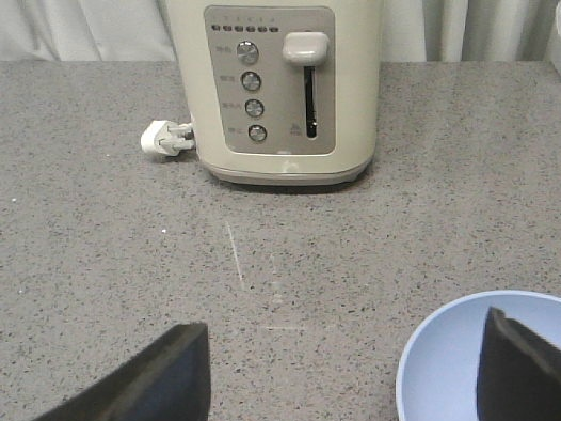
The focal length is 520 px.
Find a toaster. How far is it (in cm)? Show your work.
Position in the image: (281, 75)
Edges: (186, 92), (377, 92)
Size in pixels = 377 - 186 = 191 px
Real size ≈ 13.9 cm
Distance from the camera = focal length * real size / size in pixels = 520 * 13.9 / 191 = 37.8 cm
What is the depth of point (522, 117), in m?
0.528
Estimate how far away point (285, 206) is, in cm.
42.5
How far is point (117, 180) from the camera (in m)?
0.451
